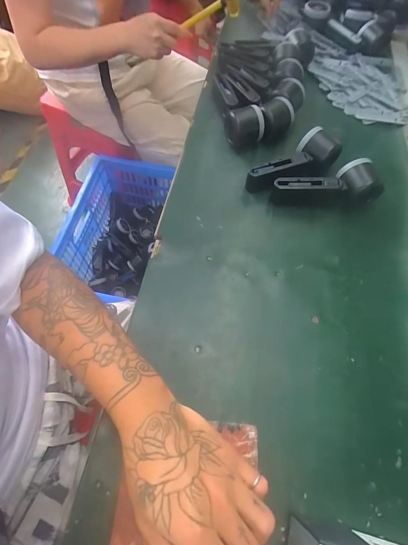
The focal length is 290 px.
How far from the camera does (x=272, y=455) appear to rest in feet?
1.059

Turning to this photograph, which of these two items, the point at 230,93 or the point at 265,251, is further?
the point at 230,93

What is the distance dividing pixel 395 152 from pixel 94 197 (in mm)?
823

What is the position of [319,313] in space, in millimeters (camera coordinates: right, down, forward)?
(158, 56, 395)

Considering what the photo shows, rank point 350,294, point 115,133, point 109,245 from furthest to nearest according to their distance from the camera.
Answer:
point 109,245 > point 115,133 > point 350,294

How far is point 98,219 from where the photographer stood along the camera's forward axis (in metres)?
1.002

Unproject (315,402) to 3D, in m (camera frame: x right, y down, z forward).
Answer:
(0.134, 0.156, 0.346)

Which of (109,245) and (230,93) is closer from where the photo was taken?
(230,93)

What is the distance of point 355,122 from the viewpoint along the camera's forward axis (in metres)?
0.568

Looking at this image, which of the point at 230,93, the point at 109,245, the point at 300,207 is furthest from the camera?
the point at 109,245

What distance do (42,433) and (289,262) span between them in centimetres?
44.3

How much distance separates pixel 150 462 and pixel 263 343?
19.0cm

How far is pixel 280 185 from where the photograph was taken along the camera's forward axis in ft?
1.460

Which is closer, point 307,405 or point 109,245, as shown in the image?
point 307,405

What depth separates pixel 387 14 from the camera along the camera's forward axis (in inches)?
26.59

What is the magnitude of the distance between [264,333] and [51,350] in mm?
247

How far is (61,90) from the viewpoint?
2.599ft

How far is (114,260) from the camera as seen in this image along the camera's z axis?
1.023 metres

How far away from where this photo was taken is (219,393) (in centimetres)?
34.6

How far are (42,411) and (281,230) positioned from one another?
0.454 metres

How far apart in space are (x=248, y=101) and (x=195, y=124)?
10.0 centimetres

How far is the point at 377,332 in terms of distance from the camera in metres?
0.382

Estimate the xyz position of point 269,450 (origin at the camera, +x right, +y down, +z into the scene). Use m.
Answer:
(0.073, 0.199, 0.325)
